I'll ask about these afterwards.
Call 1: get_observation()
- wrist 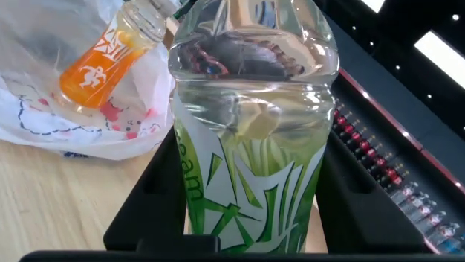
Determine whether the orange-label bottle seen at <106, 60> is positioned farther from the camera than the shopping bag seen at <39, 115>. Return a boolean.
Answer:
true
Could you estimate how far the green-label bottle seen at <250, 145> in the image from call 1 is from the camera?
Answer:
3.0 inches
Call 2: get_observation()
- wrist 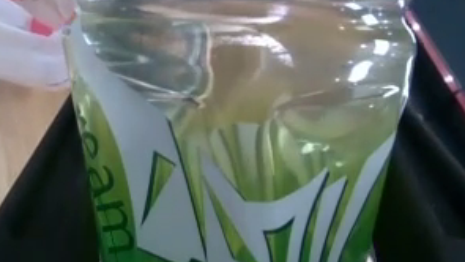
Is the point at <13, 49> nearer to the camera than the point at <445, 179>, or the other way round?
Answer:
the point at <445, 179>
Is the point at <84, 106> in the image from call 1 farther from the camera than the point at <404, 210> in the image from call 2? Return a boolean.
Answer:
true
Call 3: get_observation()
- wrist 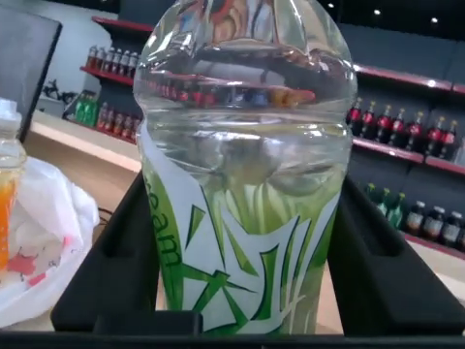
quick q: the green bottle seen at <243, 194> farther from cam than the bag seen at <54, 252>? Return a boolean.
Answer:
false
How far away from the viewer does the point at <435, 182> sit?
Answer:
67.3 inches
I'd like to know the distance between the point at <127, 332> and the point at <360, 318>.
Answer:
2.2 inches
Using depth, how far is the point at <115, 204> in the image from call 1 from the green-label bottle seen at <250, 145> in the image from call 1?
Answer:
11.0 inches
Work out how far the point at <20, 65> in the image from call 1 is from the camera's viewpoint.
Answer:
12.9 inches
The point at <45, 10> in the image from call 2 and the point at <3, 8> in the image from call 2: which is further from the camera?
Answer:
the point at <45, 10> in the image from call 2
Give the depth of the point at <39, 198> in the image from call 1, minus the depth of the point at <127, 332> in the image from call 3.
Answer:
6.8 inches
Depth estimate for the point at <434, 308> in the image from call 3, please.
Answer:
2.6 inches
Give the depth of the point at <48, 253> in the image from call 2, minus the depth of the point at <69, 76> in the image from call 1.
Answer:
-10.2 inches
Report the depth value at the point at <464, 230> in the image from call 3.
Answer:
59.9 inches
